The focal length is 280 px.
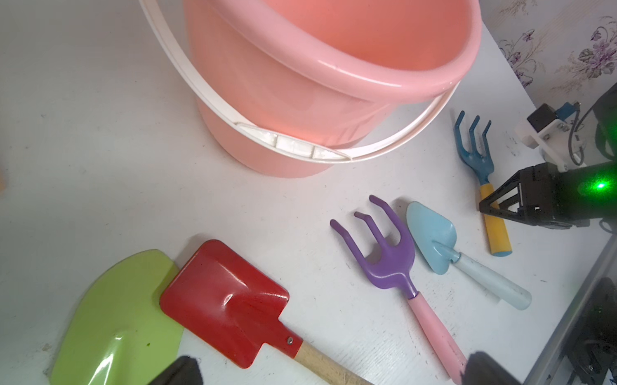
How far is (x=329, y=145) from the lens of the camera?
21.1 cm

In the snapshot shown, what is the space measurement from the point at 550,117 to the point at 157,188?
45.2 centimetres

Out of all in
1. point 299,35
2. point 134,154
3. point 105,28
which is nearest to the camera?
point 299,35

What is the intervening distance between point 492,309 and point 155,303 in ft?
1.27

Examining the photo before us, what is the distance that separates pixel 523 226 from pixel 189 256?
0.48 m

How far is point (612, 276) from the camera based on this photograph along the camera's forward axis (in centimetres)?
45.2

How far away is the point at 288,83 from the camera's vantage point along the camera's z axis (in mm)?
151

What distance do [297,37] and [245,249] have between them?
0.622ft

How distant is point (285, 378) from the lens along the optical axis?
0.778 feet

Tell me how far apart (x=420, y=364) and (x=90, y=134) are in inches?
14.89

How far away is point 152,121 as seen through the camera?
28.2cm

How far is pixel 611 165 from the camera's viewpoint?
0.26 meters

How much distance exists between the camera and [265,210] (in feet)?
0.94

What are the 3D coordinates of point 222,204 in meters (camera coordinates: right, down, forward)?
(-0.080, 0.012, 0.274)

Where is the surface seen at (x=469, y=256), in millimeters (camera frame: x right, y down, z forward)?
(222, 82, 357)

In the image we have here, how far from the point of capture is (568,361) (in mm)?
350

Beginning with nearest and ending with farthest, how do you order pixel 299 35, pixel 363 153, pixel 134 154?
1. pixel 299 35
2. pixel 363 153
3. pixel 134 154

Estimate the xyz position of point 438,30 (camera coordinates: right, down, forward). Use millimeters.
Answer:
(104, -120, 219)

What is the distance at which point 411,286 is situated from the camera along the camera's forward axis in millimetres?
288

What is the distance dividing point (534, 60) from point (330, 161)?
2.352 ft

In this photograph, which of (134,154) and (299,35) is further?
(134,154)

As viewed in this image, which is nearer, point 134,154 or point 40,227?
point 40,227
